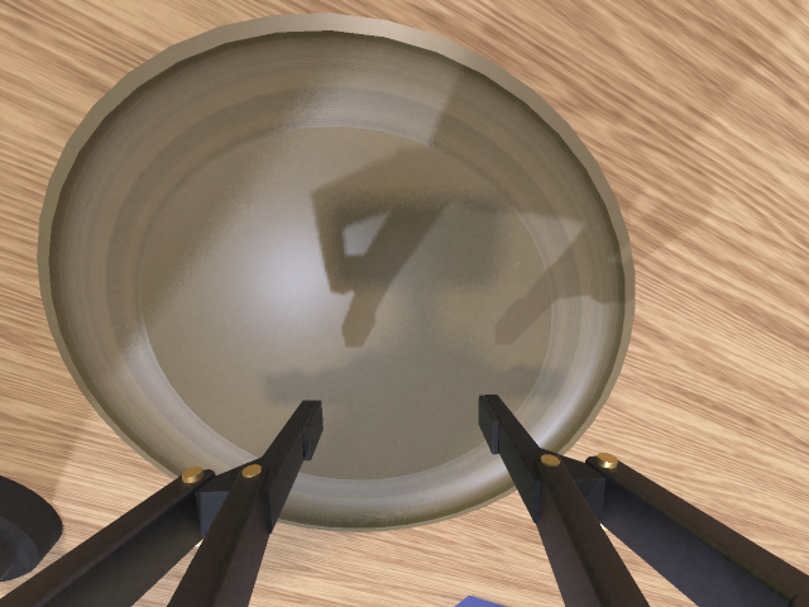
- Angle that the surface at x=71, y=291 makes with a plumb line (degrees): 52
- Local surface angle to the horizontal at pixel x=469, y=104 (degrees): 27
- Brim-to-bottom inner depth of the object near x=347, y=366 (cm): 1.4
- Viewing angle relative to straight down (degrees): 27
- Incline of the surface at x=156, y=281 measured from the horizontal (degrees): 0
